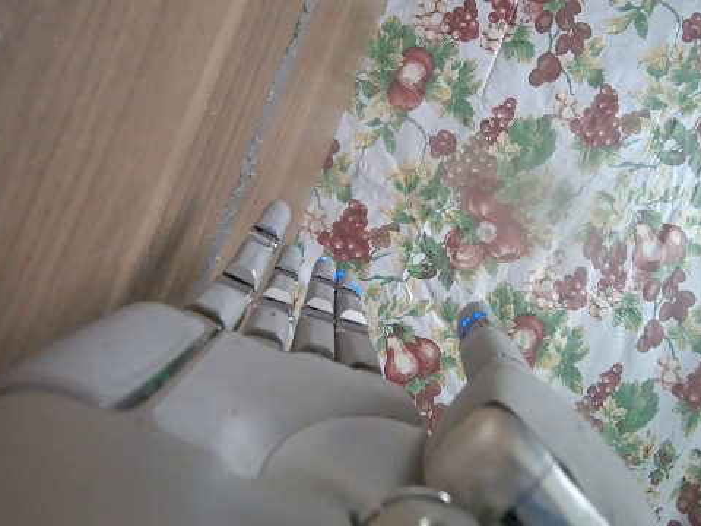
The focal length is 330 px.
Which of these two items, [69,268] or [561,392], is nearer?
[69,268]

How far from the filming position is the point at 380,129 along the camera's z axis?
1.672ft

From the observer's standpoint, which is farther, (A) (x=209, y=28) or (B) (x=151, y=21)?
(A) (x=209, y=28)

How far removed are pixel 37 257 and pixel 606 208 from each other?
0.638 metres

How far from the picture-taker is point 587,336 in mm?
497

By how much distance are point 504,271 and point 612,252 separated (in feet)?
0.564

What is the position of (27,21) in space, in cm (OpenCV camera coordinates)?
(-8.0, -5.5, 8.6)

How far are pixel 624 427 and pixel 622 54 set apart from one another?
0.538 metres

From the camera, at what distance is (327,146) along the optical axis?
19.03 inches

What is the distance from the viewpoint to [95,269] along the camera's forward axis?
0.444ft

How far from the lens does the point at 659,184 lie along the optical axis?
1.626 feet

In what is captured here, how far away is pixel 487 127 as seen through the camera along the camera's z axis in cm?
50.5

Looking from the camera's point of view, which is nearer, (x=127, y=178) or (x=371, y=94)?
(x=127, y=178)

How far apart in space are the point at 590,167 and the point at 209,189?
0.554m

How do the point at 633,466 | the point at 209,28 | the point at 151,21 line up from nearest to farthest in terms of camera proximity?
the point at 151,21
the point at 209,28
the point at 633,466

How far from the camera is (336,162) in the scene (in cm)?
51.0

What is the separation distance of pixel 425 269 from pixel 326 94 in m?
0.267

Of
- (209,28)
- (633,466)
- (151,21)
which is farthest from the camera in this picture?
(633,466)

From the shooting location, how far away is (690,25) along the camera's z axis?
496mm

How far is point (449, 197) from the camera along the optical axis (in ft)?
1.654

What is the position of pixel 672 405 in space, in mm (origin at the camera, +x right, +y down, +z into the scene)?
(513, 210, 495)

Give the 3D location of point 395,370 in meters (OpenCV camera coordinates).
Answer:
(0.070, 0.155, 0.502)

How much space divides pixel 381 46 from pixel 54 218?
51.9 centimetres
